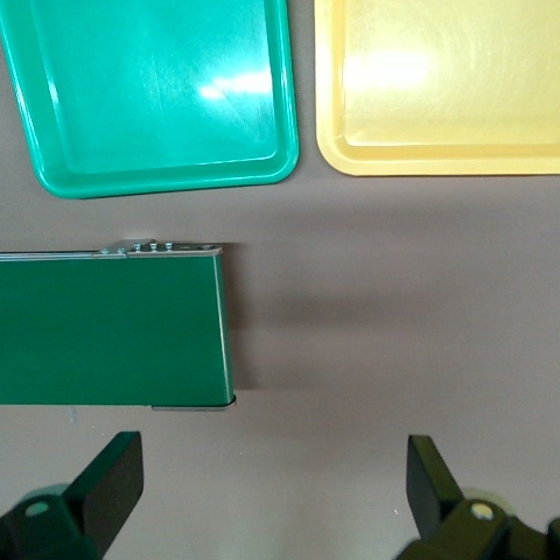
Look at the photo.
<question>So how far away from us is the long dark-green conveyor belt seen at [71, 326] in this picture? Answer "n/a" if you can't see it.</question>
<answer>~0.420 m.</answer>
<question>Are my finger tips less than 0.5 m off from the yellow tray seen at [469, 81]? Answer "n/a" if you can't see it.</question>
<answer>Yes.</answer>
